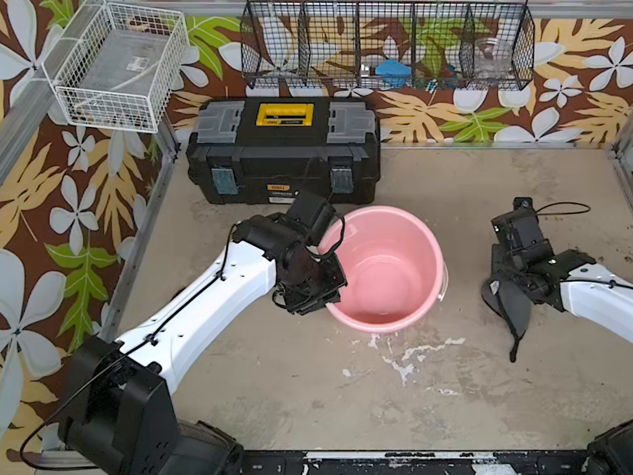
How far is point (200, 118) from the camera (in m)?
1.048
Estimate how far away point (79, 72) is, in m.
0.835
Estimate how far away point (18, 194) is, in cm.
72.9
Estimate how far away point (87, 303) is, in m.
0.912
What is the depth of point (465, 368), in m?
0.876
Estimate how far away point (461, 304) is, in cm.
95.2
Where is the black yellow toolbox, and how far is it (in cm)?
(245, 151), 98.3 cm
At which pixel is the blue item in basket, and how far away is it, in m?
(394, 73), 0.962 m
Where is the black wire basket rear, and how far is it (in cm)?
(358, 33), 98.8 cm
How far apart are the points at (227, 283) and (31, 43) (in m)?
0.570
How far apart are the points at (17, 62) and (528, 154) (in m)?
1.079
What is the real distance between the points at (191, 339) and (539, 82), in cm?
96.3
